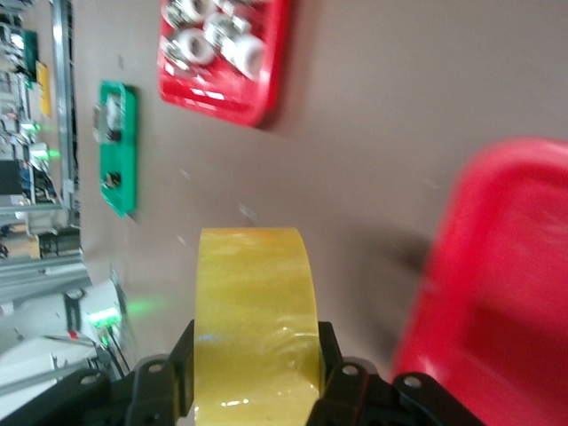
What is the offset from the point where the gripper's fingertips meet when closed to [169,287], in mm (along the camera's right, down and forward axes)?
(-236, 95, 558)

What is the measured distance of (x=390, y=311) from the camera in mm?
295

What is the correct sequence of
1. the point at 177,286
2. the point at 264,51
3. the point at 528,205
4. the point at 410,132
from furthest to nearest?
1. the point at 177,286
2. the point at 264,51
3. the point at 410,132
4. the point at 528,205

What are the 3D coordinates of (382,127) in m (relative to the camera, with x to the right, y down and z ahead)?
(0.081, -0.073, 0.286)

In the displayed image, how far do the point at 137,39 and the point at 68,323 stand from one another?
808mm

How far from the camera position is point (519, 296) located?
0.216m

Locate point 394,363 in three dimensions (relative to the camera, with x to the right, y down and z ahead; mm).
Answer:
(94, 129, 296)

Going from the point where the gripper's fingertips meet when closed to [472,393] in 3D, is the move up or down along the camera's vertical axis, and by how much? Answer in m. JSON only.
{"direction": "down", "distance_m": 0.069}

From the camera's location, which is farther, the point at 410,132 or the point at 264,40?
the point at 264,40

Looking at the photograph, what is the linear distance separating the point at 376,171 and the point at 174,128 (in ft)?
1.496

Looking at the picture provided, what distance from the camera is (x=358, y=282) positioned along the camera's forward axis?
321 millimetres

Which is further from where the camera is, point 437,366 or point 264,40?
point 264,40

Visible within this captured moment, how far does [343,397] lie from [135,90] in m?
0.859

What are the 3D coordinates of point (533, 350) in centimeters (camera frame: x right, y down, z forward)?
(15.5, 8.5, 21.3)

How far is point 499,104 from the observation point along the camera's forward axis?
0.217 m

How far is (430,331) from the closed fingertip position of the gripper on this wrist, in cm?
13.5

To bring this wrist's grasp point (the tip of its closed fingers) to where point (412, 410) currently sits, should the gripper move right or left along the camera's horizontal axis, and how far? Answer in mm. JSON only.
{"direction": "right", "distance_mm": 47}

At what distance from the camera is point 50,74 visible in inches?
79.49

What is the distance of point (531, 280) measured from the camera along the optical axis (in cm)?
21.0

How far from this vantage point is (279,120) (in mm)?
391

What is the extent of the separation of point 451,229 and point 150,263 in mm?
740

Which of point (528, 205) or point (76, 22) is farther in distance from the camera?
point (76, 22)

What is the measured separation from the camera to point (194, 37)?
1.532ft

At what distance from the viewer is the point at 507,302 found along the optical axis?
22.2 cm

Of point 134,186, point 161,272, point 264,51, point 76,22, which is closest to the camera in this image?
point 264,51

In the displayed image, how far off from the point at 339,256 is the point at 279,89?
0.196 metres

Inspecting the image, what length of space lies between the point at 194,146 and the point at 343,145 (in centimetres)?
32.6
